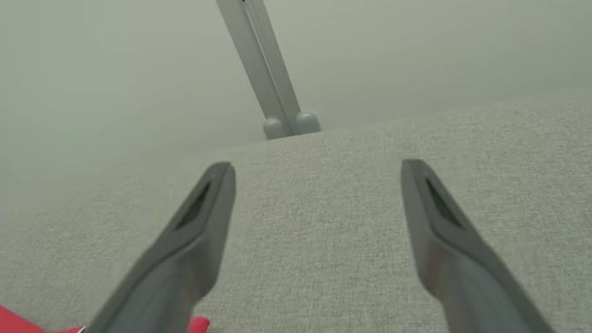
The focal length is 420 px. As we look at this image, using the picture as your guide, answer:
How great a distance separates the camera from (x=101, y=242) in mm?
386

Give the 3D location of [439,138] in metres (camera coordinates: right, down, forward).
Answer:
(0.128, -0.026, 0.369)

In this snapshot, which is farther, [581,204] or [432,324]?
[581,204]

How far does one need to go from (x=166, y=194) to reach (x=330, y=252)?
21.0 cm

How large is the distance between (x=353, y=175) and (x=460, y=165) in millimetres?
86

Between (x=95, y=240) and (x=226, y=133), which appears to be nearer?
(x=95, y=240)

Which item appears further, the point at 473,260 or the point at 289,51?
the point at 289,51

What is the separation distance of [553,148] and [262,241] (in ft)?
0.76

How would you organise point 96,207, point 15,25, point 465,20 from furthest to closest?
point 15,25 > point 465,20 > point 96,207

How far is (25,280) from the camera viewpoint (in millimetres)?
376

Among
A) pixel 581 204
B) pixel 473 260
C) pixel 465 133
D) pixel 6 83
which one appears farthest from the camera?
pixel 6 83

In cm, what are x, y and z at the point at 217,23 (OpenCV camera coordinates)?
(-13.2, -24.4, 69.5)

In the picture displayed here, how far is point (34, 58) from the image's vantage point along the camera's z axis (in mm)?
808

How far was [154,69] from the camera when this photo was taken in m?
0.77

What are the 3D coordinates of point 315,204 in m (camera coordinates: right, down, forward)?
(0.016, 0.030, 0.337)

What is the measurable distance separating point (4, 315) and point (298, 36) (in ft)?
1.78

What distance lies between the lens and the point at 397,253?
272 mm

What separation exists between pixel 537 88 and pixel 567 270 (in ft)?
1.69

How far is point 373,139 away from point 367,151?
0.084ft

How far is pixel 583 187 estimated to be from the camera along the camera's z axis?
0.27 metres

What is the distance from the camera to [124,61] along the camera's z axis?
77.4 centimetres

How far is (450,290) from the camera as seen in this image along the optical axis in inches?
3.09

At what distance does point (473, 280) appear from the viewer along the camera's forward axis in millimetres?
74
